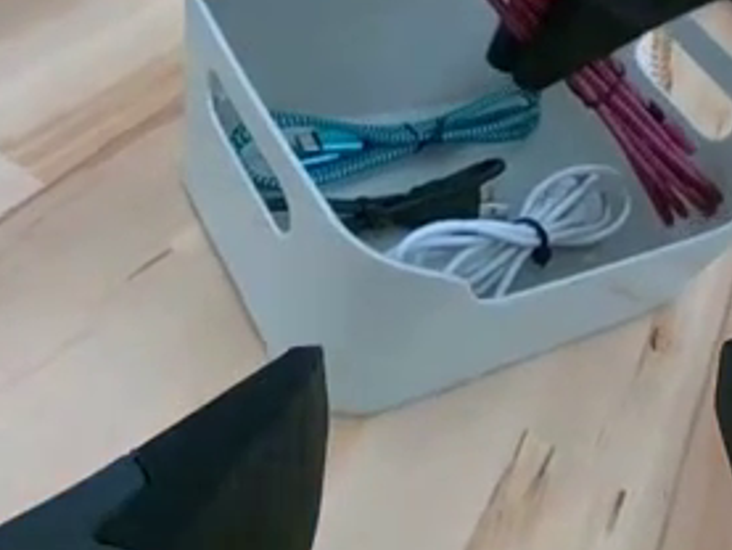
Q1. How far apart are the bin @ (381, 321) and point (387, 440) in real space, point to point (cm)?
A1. about 5.6 centimeters

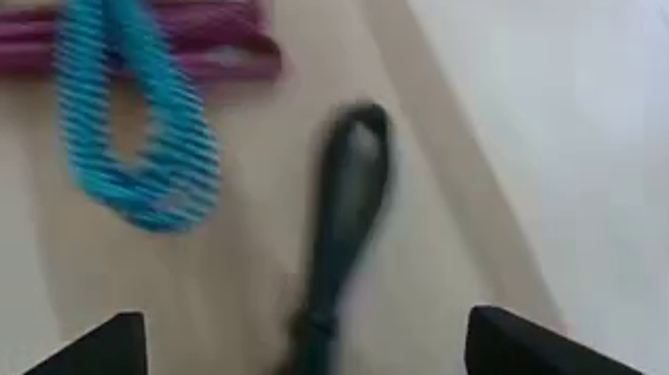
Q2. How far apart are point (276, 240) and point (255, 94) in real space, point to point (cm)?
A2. about 3.7 centimeters

